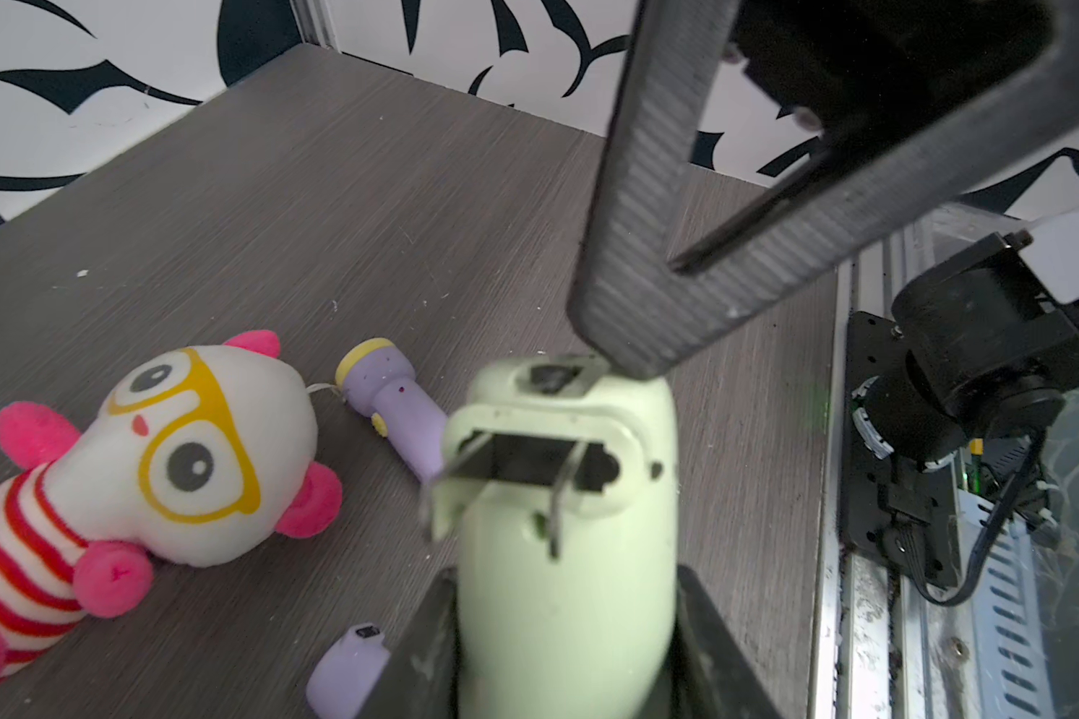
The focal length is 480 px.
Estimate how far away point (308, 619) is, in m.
0.27
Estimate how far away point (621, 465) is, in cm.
6.3
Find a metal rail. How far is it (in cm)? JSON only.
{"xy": [855, 581], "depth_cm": 30.7}
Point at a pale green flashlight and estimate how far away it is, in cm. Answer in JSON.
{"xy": [565, 581], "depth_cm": 6.6}
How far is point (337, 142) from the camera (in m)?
0.54
